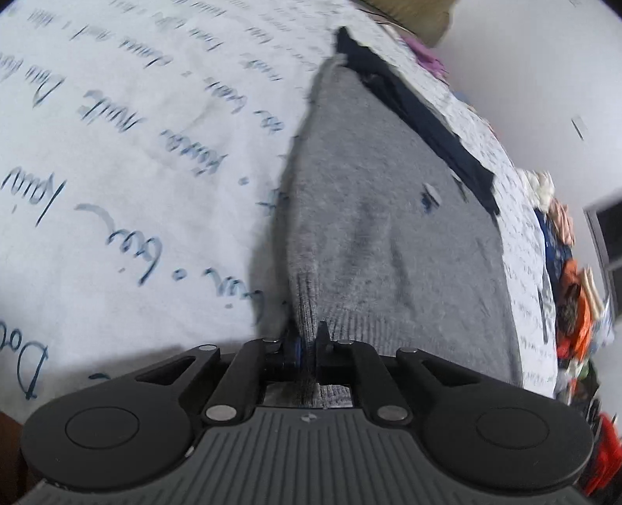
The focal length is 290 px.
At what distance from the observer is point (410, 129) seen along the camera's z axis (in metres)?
0.37

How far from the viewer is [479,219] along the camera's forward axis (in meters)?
0.42

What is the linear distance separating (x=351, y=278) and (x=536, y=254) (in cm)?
79.0

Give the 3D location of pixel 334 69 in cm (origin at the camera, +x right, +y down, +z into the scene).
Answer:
(2.8, -21.9, 29.9)

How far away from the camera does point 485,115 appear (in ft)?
5.81

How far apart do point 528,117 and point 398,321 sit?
2.34 metres

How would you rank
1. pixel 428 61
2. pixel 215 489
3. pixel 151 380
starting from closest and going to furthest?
pixel 215 489 < pixel 151 380 < pixel 428 61

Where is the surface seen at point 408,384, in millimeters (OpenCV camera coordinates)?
(29, 39, 77)

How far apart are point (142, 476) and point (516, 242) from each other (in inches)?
29.77

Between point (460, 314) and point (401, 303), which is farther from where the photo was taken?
point (460, 314)

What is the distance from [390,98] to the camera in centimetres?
35.1

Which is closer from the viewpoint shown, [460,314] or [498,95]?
[460,314]

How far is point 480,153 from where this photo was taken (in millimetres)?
678

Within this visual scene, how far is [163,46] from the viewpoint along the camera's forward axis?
162mm

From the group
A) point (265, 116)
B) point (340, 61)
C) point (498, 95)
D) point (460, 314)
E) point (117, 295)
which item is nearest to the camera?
point (117, 295)

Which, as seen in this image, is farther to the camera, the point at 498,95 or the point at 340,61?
the point at 498,95

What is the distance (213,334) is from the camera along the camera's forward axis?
12.7 centimetres

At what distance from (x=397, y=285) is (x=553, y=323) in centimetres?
83.7

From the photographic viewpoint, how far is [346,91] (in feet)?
0.97

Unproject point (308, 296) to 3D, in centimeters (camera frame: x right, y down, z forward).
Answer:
(-0.1, 2.3, 14.8)

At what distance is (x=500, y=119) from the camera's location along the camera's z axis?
1.71 meters

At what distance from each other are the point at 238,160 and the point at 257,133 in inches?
1.29

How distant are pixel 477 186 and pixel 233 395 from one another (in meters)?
0.55
